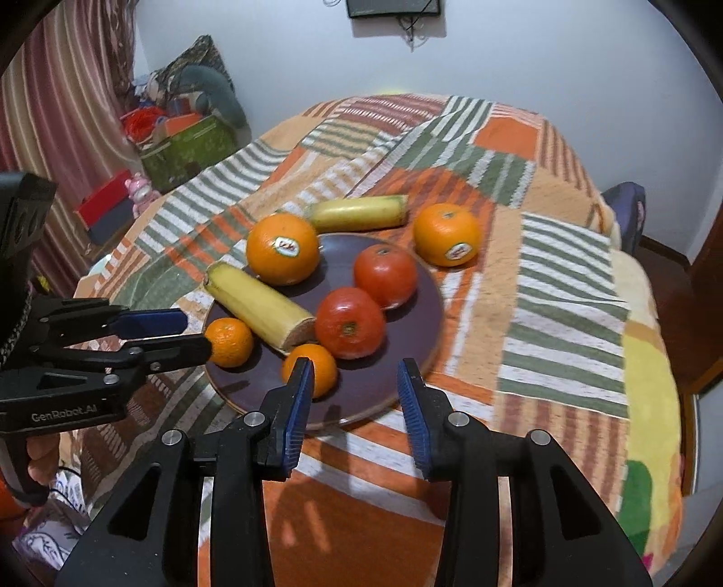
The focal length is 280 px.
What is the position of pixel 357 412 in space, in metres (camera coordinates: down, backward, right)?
(0.063, -0.147, 0.002)

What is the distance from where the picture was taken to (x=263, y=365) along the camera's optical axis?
0.639ft

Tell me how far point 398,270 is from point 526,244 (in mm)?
161

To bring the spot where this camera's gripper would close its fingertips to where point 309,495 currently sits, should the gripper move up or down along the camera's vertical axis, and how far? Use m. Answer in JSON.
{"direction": "down", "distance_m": 0.076}

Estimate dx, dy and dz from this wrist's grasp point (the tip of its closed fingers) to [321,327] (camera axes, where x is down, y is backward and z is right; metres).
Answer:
(-0.019, -0.041, -0.021)

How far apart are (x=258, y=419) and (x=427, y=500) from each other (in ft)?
0.378

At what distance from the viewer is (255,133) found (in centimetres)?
137.4

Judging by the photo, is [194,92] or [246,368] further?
[194,92]

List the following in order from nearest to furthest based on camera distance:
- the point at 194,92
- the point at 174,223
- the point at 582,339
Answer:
the point at 582,339, the point at 174,223, the point at 194,92

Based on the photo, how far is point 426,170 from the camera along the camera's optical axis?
0.339 m

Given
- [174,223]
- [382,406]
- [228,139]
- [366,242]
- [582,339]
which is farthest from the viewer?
[228,139]

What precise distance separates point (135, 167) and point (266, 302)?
5.667 ft

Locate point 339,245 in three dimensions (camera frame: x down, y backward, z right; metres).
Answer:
(-0.052, -0.267, -0.014)

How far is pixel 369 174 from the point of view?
14.14 inches

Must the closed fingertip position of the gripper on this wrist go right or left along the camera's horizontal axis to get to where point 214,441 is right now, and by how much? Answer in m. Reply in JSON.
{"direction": "left", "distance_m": 0.042}

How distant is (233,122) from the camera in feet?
4.067

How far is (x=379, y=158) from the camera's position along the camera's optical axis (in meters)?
0.368

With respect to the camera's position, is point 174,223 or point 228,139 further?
point 228,139

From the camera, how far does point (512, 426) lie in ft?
0.469

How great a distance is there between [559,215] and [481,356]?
1.002ft

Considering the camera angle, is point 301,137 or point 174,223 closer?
point 174,223

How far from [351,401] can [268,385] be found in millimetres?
61

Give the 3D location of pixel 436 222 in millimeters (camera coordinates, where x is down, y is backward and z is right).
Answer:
(-66, -227, 71)

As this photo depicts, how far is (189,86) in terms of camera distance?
98.2 cm

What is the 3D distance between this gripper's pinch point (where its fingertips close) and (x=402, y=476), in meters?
0.071

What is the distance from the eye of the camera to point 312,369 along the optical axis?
0.114 m

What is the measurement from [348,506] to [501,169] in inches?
17.08
